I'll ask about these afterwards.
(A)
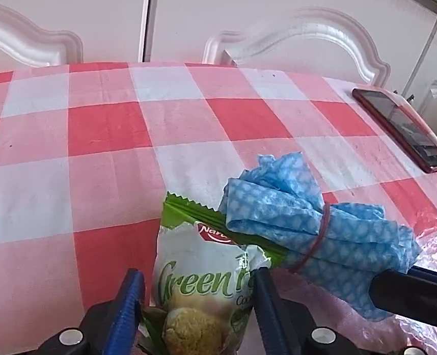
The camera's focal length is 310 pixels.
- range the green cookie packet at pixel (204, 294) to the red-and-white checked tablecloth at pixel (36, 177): 12.8 cm
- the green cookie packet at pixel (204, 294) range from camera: 10.3 cm
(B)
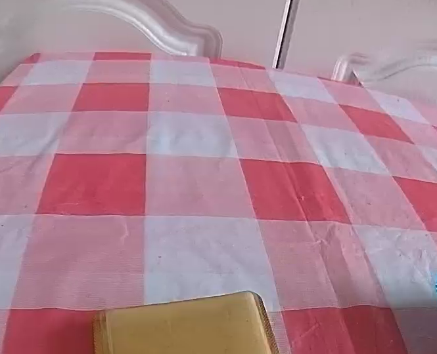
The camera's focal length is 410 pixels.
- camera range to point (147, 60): 38.0 cm
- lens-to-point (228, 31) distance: 39.8 cm
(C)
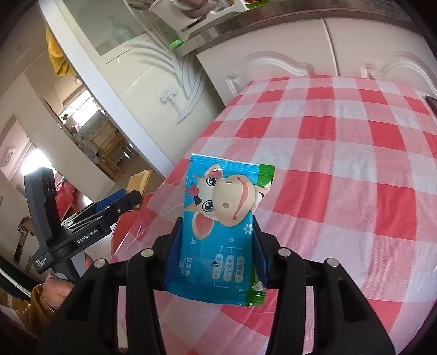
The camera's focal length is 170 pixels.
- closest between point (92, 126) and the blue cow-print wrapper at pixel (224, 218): the blue cow-print wrapper at pixel (224, 218)
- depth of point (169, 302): 14.8 cm
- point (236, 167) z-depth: 13.9 cm
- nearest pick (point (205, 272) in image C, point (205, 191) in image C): point (205, 272) in image C
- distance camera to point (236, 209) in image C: 11.5 cm
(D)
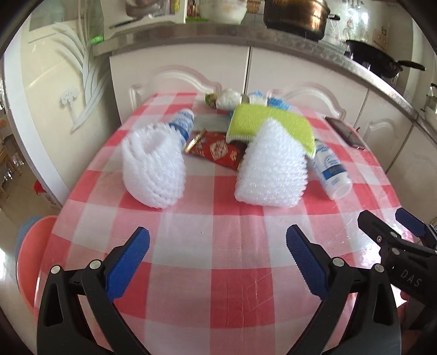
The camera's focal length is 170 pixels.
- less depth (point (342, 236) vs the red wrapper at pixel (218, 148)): point (342, 236)
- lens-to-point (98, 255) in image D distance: 13.1 cm
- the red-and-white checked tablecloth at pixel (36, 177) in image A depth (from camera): 16.6 cm
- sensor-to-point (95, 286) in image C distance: 4.7 cm
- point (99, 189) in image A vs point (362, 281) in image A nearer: point (362, 281) in image A
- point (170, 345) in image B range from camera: 11.9 cm
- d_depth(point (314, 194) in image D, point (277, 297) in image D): 8.3 cm
